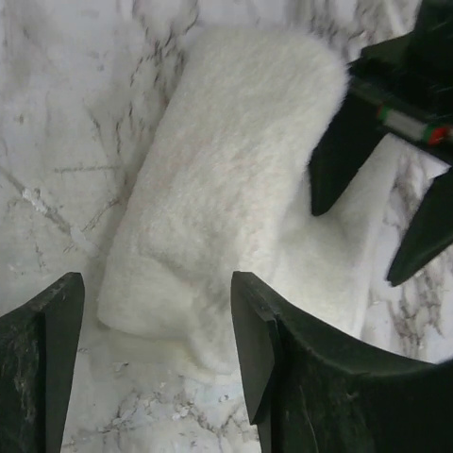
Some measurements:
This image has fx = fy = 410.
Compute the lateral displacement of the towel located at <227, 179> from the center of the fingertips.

0.028 metres to the right

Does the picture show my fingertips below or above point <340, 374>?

above

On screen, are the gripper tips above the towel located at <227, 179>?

no

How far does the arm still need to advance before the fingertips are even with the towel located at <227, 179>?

0.044 metres

